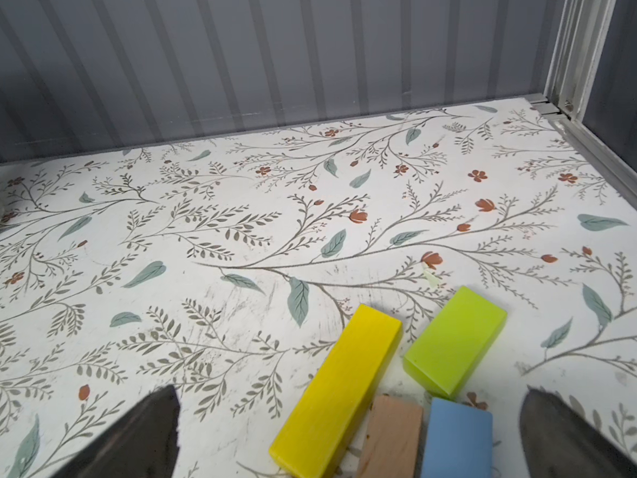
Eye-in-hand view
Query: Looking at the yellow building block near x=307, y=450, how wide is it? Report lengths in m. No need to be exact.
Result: It measures about 0.03m.
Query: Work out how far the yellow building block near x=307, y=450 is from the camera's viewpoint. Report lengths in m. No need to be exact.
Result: It's roughly 0.17m from the lens.
